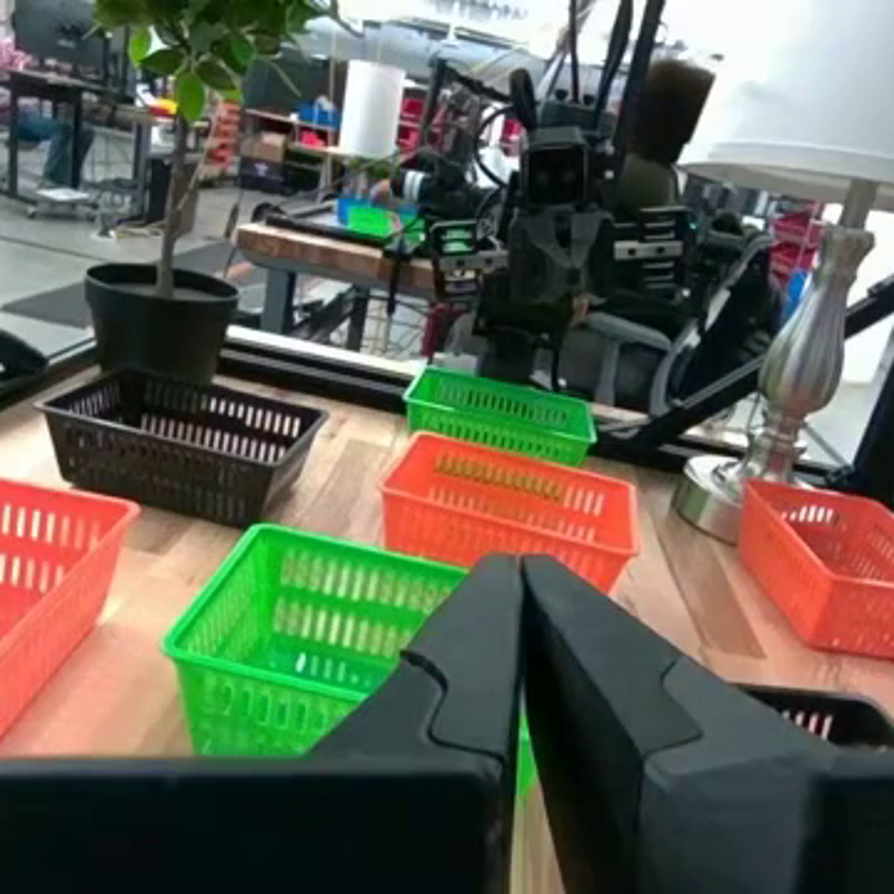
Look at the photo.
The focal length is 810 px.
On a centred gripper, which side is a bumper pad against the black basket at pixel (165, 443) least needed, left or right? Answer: right
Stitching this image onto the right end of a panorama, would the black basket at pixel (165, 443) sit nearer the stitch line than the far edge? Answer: yes
